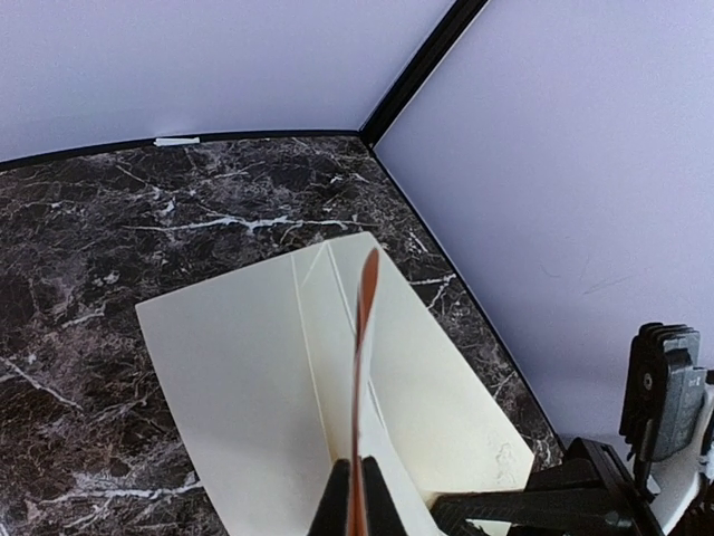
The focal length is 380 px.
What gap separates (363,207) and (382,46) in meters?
0.26

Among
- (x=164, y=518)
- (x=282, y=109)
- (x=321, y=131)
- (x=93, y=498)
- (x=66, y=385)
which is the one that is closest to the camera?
(x=164, y=518)

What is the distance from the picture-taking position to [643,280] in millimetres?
420

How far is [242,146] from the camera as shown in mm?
494

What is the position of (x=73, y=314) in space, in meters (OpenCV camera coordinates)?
(-0.243, 0.040, 0.278)

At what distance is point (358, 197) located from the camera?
1.822 feet

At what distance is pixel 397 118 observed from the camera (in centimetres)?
67.6

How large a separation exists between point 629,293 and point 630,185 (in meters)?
0.15

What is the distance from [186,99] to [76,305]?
0.29 m

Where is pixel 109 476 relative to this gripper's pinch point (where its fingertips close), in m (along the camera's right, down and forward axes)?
(-0.187, 0.107, 0.136)

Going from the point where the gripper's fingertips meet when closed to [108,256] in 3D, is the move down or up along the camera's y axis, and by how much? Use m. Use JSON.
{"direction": "up", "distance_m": 0.067}

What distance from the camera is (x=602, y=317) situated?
1.552ft

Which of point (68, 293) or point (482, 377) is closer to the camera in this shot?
point (68, 293)

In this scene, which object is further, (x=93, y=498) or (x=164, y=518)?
(x=93, y=498)

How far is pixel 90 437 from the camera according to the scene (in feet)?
0.78

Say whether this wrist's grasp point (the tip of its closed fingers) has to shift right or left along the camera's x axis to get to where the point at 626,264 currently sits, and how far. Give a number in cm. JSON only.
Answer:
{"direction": "right", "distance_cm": 38.5}

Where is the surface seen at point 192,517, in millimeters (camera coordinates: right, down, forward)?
(-123, 196, 243)

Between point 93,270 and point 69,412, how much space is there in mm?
135

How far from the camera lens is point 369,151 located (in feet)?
2.24

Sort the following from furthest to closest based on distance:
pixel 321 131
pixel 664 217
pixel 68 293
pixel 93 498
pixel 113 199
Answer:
pixel 321 131 → pixel 664 217 → pixel 113 199 → pixel 68 293 → pixel 93 498

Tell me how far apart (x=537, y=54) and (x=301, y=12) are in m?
0.34

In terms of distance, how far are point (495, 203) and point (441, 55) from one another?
10.56 inches

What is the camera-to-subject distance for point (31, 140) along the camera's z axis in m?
0.32

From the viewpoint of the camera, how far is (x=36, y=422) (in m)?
0.22

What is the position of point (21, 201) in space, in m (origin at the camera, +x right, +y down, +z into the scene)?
(-0.339, -0.071, 0.294)

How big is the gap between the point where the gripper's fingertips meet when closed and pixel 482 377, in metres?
0.44

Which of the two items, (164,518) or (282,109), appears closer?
(164,518)
